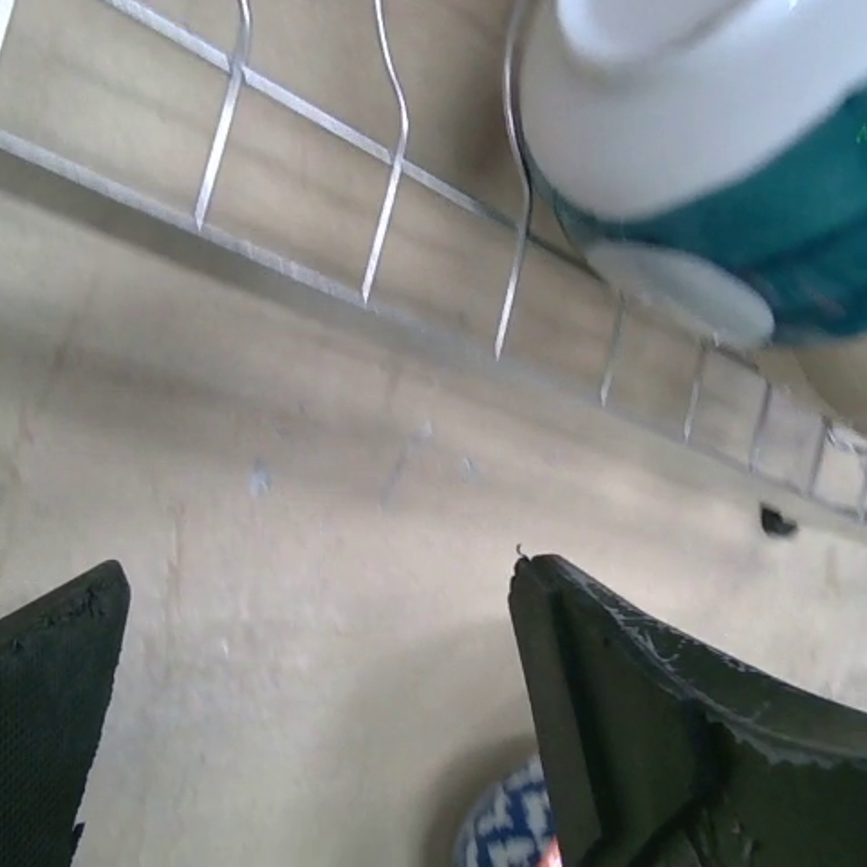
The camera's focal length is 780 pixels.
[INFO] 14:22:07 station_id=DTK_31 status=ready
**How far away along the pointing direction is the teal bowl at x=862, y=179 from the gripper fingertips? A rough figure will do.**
Measured along the approach axis, the fingertips are short of the teal bowl at x=862, y=179 by 0.04m.

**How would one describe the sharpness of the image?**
Somewhat soft and slightly blurred.

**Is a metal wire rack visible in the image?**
Yes, a metal wire rack is visible.

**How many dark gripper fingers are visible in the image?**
Two dark gripper fingers are visible.

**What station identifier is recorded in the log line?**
DTK_31

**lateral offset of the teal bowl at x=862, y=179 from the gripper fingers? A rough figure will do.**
Measured sideways from the fingers, the position of the teal bowl at x=862, y=179 is 0.09m to the right.

